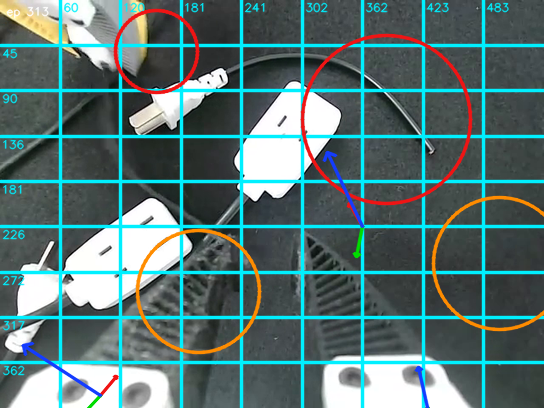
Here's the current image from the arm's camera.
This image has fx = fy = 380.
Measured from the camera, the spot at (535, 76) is 7.7 in away.
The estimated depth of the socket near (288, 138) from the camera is 6.9 in.
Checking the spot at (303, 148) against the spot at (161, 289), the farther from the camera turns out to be the spot at (303, 148).
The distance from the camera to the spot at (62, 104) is 8.0 in.
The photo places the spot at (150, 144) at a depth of 7.8 in.
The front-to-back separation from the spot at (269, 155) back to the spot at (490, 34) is 1.1 in.
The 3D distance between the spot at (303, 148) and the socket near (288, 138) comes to 0.3 in.
